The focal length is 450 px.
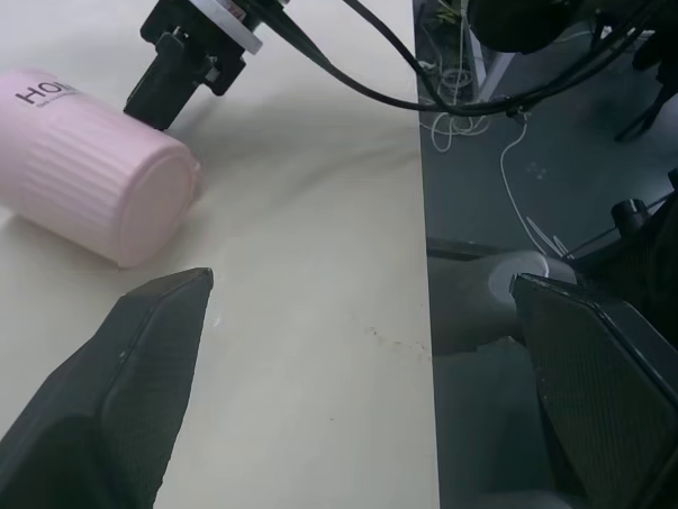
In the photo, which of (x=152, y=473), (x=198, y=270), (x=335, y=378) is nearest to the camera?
(x=152, y=473)

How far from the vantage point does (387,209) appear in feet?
1.012

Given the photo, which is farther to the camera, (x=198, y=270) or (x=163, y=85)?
(x=163, y=85)

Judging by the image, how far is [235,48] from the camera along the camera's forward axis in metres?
0.259

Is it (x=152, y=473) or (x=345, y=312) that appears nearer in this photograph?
(x=152, y=473)

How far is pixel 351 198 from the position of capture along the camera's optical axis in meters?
0.309

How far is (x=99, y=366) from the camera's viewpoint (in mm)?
61

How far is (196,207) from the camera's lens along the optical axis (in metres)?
0.286

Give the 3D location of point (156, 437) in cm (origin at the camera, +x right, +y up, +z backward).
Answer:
(-2.9, -2.9, -6.9)

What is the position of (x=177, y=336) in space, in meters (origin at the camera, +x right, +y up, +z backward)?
(-0.029, -0.015, -0.078)

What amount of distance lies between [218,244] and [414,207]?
0.445 feet

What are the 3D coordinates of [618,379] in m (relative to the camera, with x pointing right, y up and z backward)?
(0.043, -0.019, -0.067)

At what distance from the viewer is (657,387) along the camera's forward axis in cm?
6.1

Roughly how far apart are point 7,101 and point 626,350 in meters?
0.268

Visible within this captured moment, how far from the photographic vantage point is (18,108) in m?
0.212

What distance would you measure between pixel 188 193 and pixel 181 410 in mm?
194

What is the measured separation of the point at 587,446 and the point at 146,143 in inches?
8.48

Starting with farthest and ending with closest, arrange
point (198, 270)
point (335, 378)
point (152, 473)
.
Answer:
point (335, 378) → point (198, 270) → point (152, 473)

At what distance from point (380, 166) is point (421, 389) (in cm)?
16.5

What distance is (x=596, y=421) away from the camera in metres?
0.070

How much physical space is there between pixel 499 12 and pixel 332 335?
0.715 ft

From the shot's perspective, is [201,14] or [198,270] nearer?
[198,270]

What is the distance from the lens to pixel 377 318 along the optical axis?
261mm
